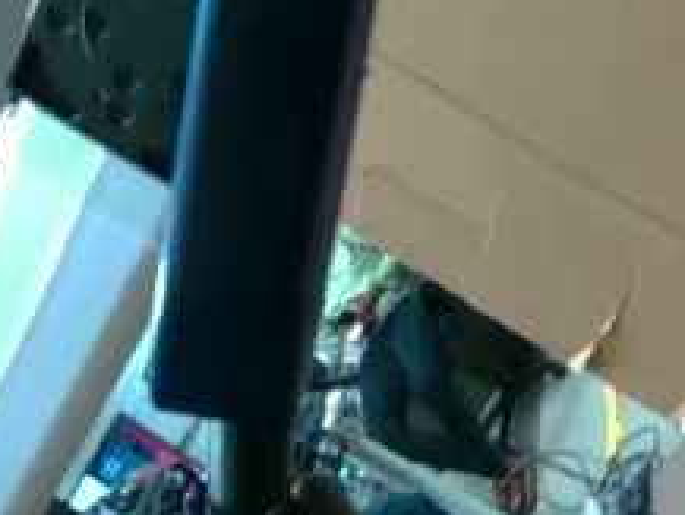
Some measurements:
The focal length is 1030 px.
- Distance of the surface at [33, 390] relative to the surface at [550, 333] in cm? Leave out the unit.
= 85.0
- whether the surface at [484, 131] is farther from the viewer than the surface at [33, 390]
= yes
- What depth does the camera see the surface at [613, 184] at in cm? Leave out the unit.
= 98.6
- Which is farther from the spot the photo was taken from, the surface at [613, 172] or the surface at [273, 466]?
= surface at [613, 172]
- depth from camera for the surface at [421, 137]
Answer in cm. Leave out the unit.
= 100.1
